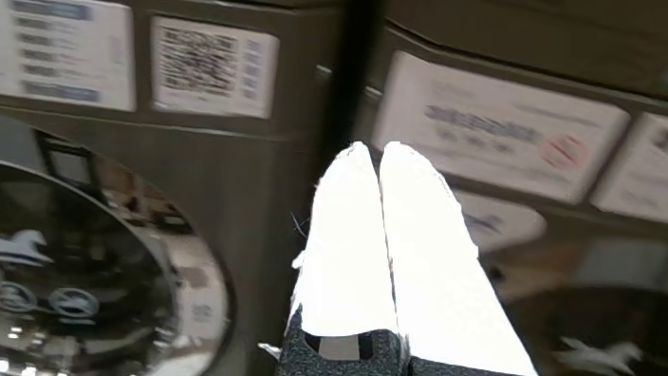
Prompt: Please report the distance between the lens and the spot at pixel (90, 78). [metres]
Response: It's 0.542 metres away.

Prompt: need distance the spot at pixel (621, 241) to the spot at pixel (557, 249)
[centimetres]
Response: Just about 6.1 centimetres.

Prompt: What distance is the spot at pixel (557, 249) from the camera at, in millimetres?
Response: Close to 629 millimetres.

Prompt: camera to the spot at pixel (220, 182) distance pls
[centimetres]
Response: The depth is 63.8 centimetres.

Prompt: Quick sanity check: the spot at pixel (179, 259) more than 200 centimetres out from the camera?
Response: no

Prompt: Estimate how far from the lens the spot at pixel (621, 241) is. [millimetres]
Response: I'd say 612 millimetres.

